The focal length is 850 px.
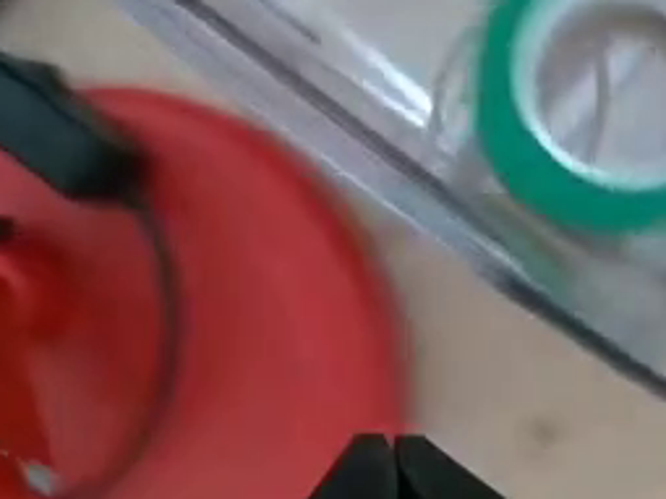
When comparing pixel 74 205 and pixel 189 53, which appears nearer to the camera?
pixel 74 205

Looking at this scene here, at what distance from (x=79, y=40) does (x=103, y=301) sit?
0.073 meters

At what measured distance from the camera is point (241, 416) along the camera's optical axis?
0.183 m

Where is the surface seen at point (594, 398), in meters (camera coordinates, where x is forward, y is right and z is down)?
(0.194, 0.060, 0.034)

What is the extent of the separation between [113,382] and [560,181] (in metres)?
0.105

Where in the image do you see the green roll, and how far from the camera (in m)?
(641, 69), 0.174 m

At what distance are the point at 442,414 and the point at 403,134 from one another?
6.7cm

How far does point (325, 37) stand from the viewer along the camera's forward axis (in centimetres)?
20.6

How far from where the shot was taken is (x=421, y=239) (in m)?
0.202

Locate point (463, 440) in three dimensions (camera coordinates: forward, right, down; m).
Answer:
(0.201, 0.031, 0.046)

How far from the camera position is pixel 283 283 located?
182mm

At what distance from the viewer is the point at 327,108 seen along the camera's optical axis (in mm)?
206

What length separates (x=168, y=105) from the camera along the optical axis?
0.629ft

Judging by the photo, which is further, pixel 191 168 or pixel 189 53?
pixel 189 53

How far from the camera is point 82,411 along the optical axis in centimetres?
19.0

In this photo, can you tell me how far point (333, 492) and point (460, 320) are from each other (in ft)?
0.390

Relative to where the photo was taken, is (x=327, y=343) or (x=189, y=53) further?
(x=189, y=53)

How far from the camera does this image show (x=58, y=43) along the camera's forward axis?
220 mm
